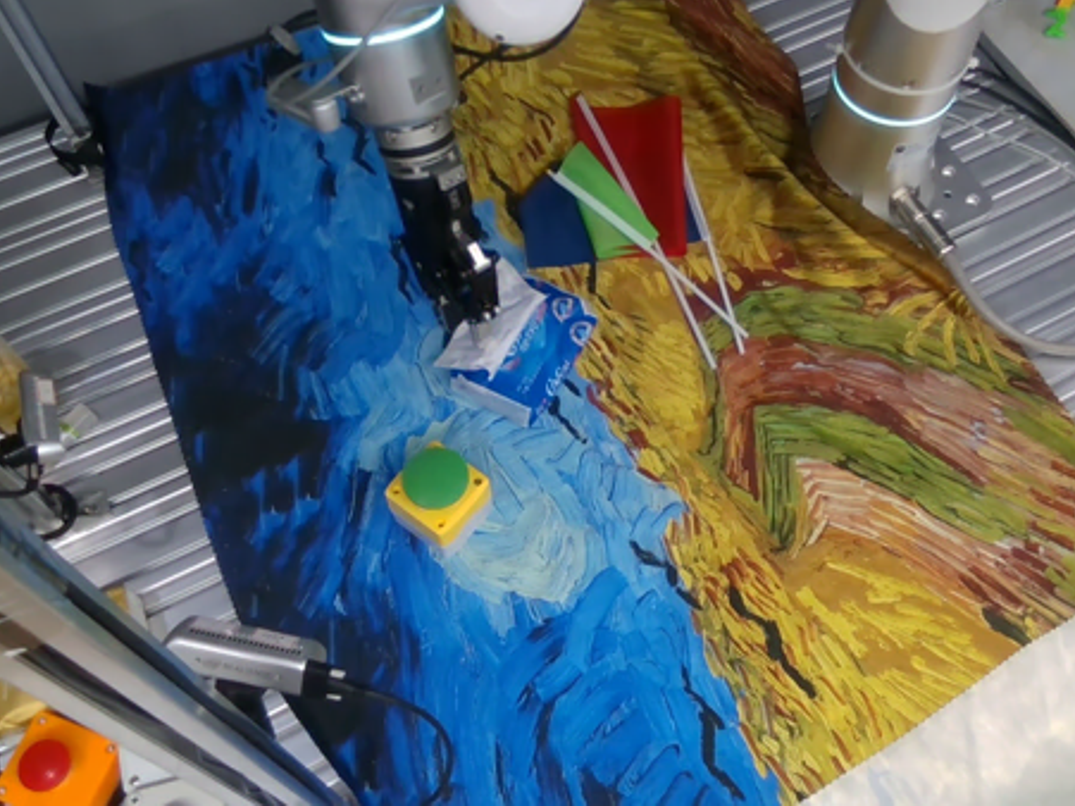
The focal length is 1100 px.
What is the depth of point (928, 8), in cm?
95.2
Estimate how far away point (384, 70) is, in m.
0.888
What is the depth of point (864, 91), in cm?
106.6
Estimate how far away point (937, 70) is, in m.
1.019
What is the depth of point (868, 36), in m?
1.017
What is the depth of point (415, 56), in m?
0.888
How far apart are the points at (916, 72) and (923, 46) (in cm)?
3.3
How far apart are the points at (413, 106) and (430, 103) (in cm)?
1.4
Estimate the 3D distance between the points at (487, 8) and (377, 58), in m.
0.159
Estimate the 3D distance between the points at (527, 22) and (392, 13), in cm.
14.5
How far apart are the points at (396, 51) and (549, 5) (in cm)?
16.6
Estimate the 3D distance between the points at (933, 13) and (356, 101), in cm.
50.2
